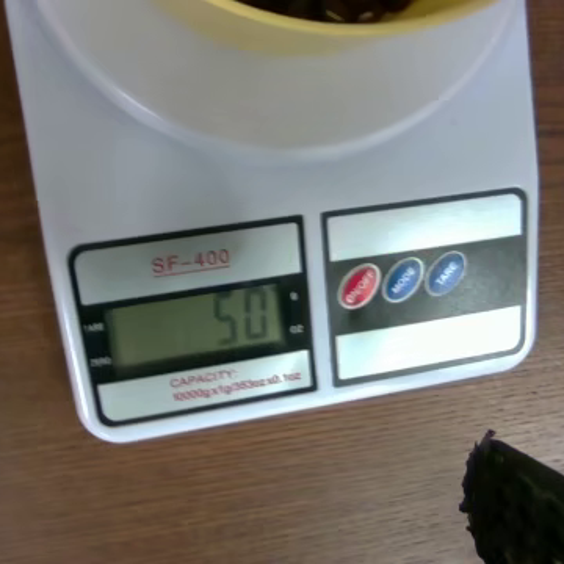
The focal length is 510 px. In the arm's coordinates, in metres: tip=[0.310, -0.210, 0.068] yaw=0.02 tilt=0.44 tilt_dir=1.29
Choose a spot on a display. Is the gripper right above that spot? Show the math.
Display: at (215, 321)
Where the gripper would land: (207, 384)
Error right in the image ≈ 0.001 m
Error up in the image ≈ 0.019 m
Image right, in the arm's axes = (cos(yaw), sin(yaw)) = (cos(0.02), sin(0.02)) = (1.000, 0.020)
Image up, in the arm's axes = (-sin(yaw), cos(yaw)) = (-0.020, 1.000)
Move = error right × image right + error up × image up = 0.001 × (1.000, 0.020) + 0.019 × (-0.020, 1.000) = (0.001, 0.019) m
Target = tip + move = (0.310, -0.210) + (0.001, 0.019) = (0.311, -0.191) m
Distance to move = √(0.001² + 0.019²) = 0.019 m
Lined up (within 0.02 m)? 0.019 < 0.02, so yes
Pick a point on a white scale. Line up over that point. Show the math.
White scale: at (289, 195)
Where the gripper would land: (207, 384)
Error right in the image ≈ 0.022 m
Error up in the image ≈ 0.058 m
Image right, in the arm's axes = (cos(yaw), sin(yaw)) = (cos(0.02), sin(0.02)) = (1.000, 0.020)
Image up, in the arm's axes = (-sin(yaw), cos(yaw)) = (-0.020, 1.000)
Move = error right × image right + error up × image up = 0.022 × (1.000, 0.020) + 0.058 × (-0.020, 1.000) = (0.021, 0.058) m
Target = tip + move = (0.310, -0.210) + (0.021, 0.058) = (0.331, -0.152) m
Distance to move = √(0.021² + 0.058²) = 0.062 m
Already lined up (within 0.02 m)? 0.062 ≥ 0.02, so no
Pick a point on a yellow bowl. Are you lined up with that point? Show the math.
Yellow bowl: at (243, 25)
Where the gripper would land: (207, 384)
Error right in the image ≈ 0.001 m
Error up in the image ≈ 0.080 m
Image right, in the arm's axes = (cos(yaw), sin(yaw)) = (cos(0.02), sin(0.02)) = (1.000, 0.020)
Image up, in the arm's axes = (-sin(yaw), cos(yaw)) = (-0.020, 1.000)
Move = error right × image right + error up × image up = 0.001 × (1.000, 0.020) + 0.080 × (-0.020, 1.000) = (-0.001, 0.080) m
Target = tip + move = (0.310, -0.210) + (-0.001, 0.080) = (0.309, -0.130) m
Distance to move = √((-0.001)² + 0.080²) = 0.080 m
Lined up (within 0.02 m)? 0.080 ≥ 0.02, so no
